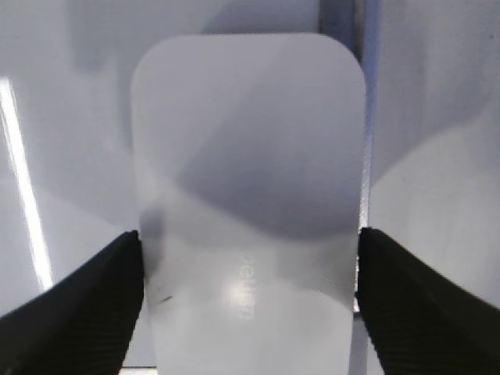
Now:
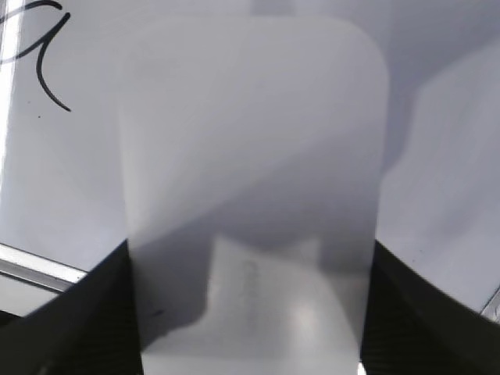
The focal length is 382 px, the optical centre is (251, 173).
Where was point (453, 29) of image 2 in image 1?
out of view
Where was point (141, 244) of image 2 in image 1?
moved
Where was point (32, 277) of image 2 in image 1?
out of view
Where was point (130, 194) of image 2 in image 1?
moved
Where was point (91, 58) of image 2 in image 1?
out of view
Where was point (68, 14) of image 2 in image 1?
out of view
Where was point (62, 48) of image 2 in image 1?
out of view
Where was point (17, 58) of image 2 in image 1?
out of view
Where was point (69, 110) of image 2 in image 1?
out of view
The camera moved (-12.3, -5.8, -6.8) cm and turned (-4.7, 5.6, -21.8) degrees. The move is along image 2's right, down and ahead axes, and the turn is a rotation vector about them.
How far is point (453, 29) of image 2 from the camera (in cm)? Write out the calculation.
In image 1: out of view, so can't triangulate
Estimated depth: about 16.8 cm
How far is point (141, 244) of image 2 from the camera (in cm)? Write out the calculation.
In image 1: it moved, so can't triangulate
Estimated depth: about 9.6 cm
